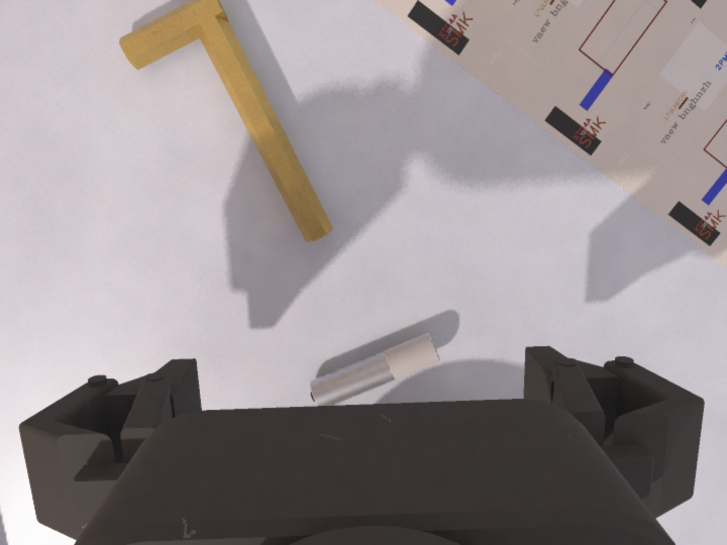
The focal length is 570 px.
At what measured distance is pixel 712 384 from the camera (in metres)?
0.210

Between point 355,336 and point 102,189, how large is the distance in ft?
0.312

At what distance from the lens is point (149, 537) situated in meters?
0.080

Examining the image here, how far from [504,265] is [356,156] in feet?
0.203

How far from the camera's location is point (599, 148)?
187 millimetres

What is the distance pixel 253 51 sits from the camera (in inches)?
6.86

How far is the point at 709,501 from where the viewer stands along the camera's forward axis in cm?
22.2

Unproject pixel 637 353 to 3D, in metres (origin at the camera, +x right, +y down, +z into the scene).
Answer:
(0.098, 0.029, 0.205)

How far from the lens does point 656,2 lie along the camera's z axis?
0.177 metres

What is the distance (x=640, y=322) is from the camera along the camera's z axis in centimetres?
20.2

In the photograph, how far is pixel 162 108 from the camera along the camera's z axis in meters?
0.177

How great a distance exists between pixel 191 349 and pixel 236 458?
0.347 feet

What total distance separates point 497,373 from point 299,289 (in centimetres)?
7.6

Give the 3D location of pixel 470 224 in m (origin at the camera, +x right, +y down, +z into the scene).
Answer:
(0.035, -0.016, 0.191)
